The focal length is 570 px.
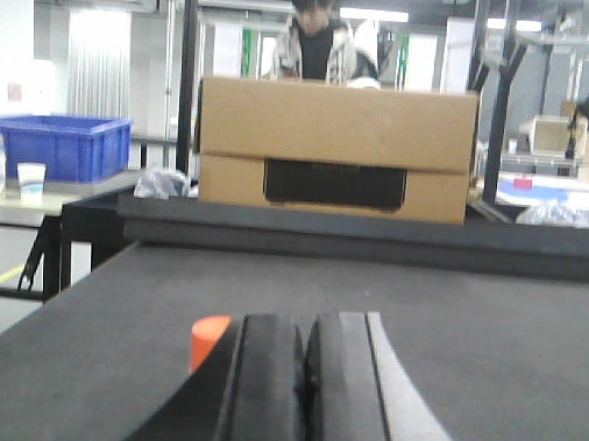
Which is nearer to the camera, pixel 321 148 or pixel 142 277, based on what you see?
pixel 142 277

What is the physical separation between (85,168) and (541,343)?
1306 millimetres

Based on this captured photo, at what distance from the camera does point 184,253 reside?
3.188ft

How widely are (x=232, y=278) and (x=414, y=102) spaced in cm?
41.7

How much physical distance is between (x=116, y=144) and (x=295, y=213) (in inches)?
42.97

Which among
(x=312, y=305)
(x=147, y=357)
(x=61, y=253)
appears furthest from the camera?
(x=61, y=253)

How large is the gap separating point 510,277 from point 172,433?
948mm

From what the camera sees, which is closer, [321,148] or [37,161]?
[321,148]

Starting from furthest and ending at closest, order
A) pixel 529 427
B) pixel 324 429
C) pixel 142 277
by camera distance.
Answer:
pixel 142 277 > pixel 529 427 > pixel 324 429

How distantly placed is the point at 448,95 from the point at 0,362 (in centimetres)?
74.4

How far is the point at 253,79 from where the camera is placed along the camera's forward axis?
991 mm

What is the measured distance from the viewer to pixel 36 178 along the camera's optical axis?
152.1cm

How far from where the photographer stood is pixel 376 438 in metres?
0.08

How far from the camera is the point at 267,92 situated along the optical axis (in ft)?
3.12

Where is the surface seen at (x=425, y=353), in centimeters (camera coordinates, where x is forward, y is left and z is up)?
(63.5, -14.1, -14.3)

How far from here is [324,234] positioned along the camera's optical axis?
38.44 inches

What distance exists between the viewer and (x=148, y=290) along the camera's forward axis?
77.9 cm

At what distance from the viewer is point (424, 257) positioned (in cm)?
97.4

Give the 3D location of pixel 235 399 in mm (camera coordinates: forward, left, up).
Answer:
(89, 9, -27)

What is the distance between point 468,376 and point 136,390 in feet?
1.05

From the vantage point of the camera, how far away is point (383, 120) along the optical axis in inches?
37.73

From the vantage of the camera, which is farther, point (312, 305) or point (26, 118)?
point (26, 118)

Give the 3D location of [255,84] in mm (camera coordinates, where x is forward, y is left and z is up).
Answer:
(967, 65, 230)
